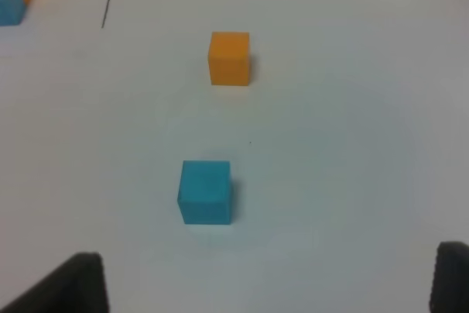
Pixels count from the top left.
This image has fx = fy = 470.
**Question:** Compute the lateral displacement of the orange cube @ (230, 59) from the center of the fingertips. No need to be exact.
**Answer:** Left by 1 centimetre.

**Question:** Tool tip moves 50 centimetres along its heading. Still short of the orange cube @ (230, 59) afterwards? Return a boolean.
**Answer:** False

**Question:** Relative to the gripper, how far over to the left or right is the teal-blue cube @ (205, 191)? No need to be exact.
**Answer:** Left by 3 centimetres.

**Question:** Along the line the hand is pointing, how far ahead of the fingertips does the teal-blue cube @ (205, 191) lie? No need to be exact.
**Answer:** 24 centimetres.

